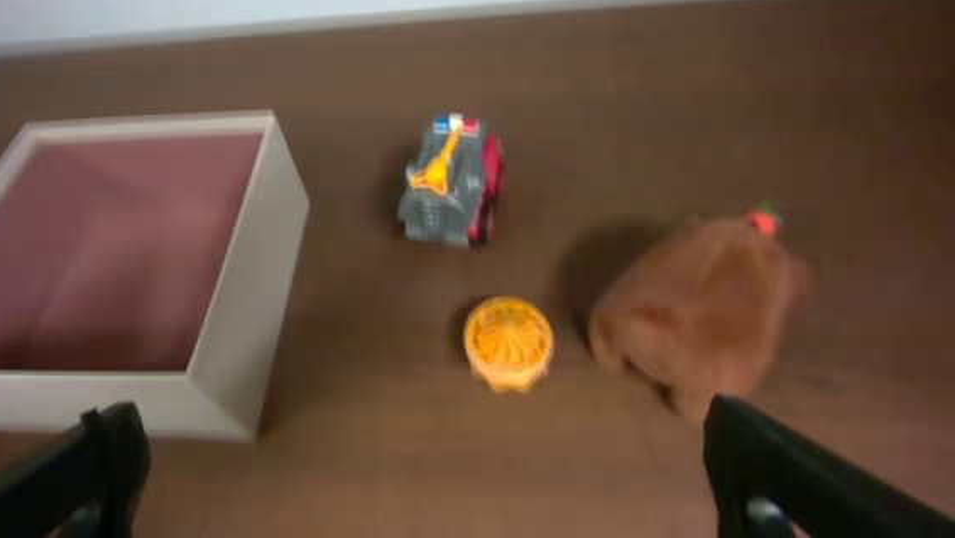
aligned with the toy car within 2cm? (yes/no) No.
